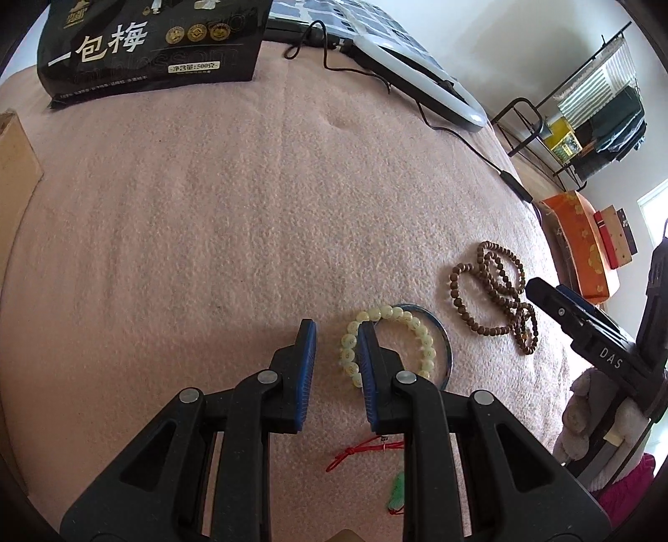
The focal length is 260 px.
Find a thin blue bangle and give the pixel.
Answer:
(443, 334)

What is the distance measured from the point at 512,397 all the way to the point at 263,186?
266 mm

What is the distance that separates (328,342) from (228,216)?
0.286 feet

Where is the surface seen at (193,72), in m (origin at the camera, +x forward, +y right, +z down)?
(0.150, -0.122, -0.164)

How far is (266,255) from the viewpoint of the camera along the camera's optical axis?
0.440 feet

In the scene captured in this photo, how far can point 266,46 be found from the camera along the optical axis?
0.735ft

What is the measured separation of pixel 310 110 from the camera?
0.196m

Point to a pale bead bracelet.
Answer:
(418, 329)

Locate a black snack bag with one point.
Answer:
(146, 45)

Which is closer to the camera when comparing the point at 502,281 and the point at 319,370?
the point at 319,370

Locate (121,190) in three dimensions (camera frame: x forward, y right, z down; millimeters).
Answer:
(111, -129, -44)

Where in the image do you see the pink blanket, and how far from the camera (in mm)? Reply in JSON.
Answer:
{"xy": [209, 209], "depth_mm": 130}

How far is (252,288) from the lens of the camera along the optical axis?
0.125 m

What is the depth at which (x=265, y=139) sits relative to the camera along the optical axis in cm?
16.4

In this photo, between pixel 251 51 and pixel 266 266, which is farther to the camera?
pixel 251 51

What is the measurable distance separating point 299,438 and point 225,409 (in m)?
0.061

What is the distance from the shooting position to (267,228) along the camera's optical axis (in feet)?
0.459

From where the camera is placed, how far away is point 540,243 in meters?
0.288

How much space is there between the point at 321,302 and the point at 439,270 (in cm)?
9.5

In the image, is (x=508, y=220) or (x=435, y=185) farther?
(x=508, y=220)

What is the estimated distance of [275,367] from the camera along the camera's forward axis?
0.284 ft

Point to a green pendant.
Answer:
(397, 492)
